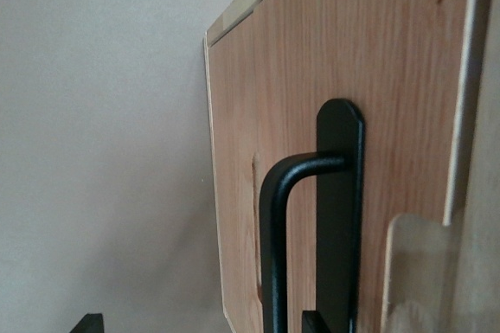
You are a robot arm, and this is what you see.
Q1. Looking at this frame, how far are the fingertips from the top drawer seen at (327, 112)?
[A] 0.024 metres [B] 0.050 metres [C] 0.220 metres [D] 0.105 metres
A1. D

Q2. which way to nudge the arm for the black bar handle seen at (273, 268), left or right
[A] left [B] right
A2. B

